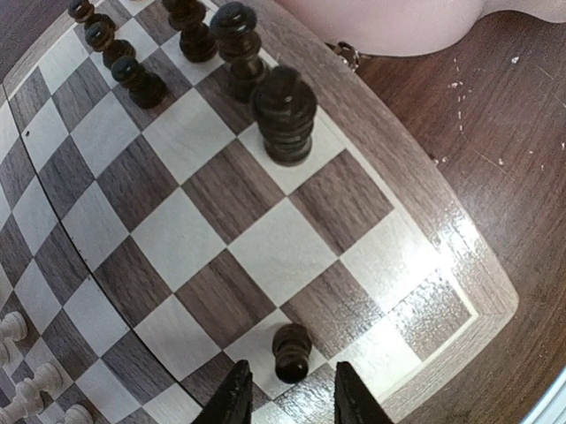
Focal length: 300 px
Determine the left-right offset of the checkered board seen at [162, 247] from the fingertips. For the checkered board seen at [162, 247]: 2.1in left.
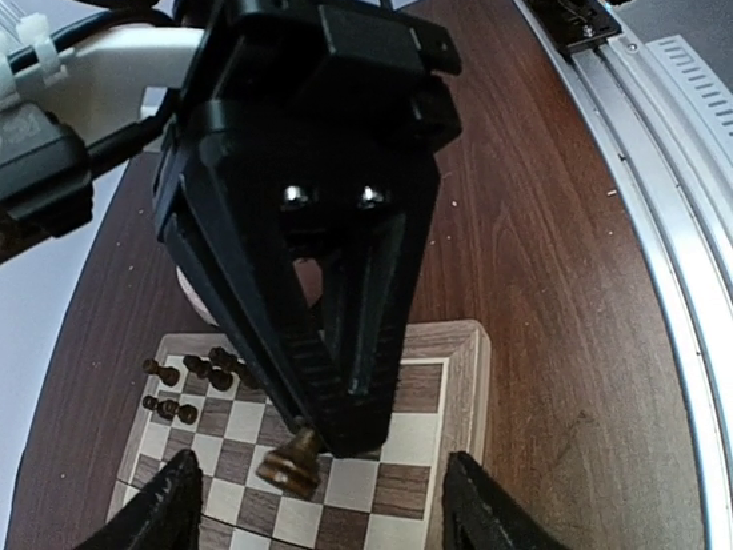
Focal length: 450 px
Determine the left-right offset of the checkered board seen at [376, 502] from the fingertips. For the checkered board seen at [376, 502]: 1.2in right.
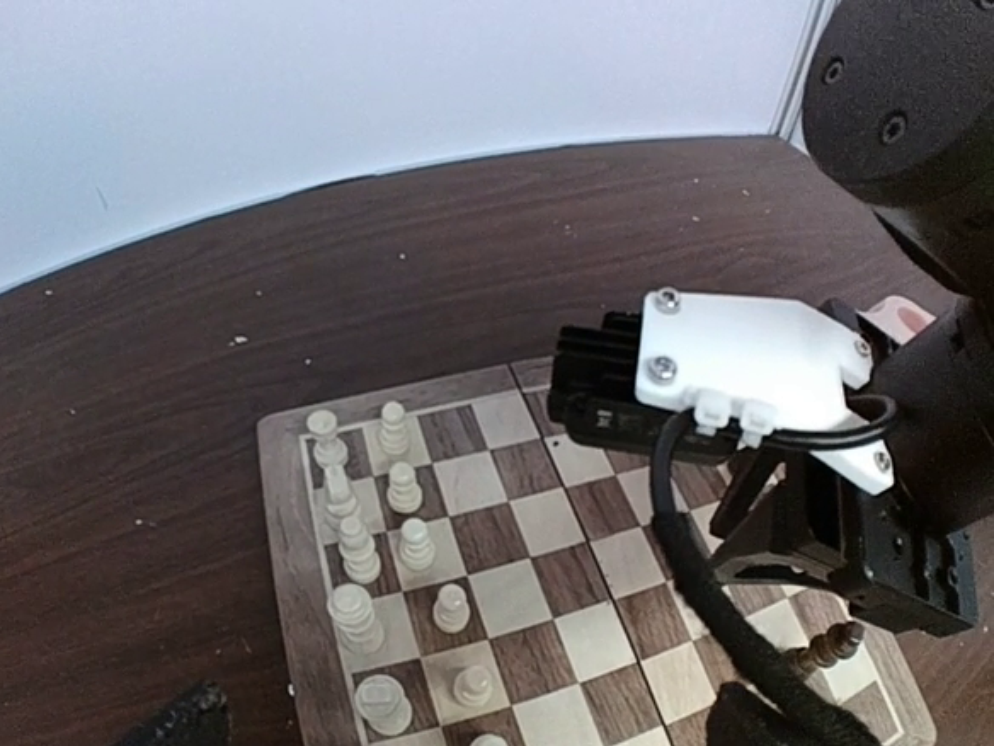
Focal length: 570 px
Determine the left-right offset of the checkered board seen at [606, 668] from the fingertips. For the checkered board seen at [606, 668]: 2.3in right.
